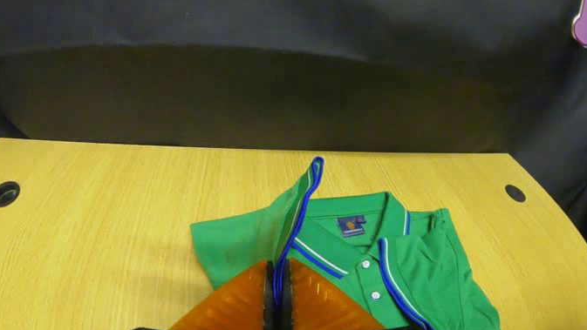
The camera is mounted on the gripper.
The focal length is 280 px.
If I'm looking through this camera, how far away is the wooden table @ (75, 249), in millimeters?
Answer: 205 mm
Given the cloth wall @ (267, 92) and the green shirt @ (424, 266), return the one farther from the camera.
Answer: the cloth wall
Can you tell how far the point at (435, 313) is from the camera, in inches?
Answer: 8.2 in
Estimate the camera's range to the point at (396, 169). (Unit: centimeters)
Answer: 40.9 cm
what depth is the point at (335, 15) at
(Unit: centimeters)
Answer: 25.3 cm
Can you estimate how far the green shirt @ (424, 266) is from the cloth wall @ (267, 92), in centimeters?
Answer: 28.4 cm
